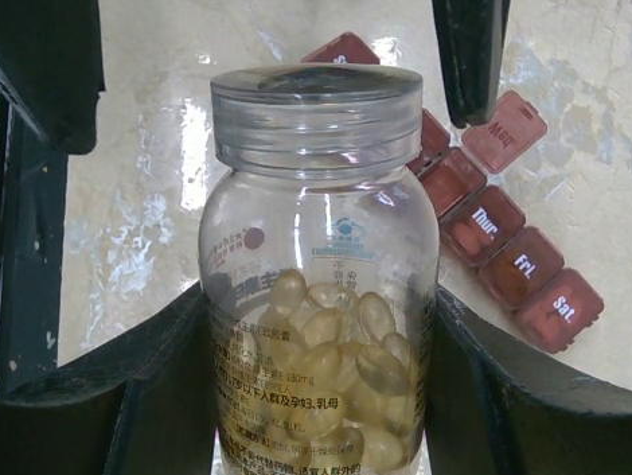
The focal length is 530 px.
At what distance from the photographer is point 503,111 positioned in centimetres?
25.8

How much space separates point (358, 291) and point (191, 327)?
3.3cm

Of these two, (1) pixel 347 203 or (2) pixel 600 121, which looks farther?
(2) pixel 600 121

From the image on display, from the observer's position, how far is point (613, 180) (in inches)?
11.64

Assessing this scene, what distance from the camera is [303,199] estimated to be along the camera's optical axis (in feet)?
0.306

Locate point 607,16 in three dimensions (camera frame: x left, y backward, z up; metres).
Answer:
(-0.178, -0.314, 0.135)

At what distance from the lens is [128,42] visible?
31.6cm

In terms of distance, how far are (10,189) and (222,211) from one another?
0.830 ft

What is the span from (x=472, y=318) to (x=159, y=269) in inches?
8.58

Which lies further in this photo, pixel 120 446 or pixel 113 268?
pixel 113 268

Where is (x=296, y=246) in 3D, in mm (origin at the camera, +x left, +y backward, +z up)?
(4, -96, -2)

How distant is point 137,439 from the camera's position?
0.241 feet

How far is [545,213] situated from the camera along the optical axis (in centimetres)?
29.3

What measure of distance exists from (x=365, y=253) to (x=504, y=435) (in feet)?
0.124

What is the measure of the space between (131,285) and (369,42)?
0.196 metres

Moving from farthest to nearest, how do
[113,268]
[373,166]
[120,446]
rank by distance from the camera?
[113,268]
[373,166]
[120,446]

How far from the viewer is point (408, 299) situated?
10.2cm

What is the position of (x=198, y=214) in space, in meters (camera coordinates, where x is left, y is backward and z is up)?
(0.066, -0.297, 0.013)

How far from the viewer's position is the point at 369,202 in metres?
0.094

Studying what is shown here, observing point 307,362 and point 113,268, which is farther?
point 113,268

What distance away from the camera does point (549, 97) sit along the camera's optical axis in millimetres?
305

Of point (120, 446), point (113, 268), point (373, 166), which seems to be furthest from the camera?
point (113, 268)

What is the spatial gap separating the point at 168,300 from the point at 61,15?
198mm
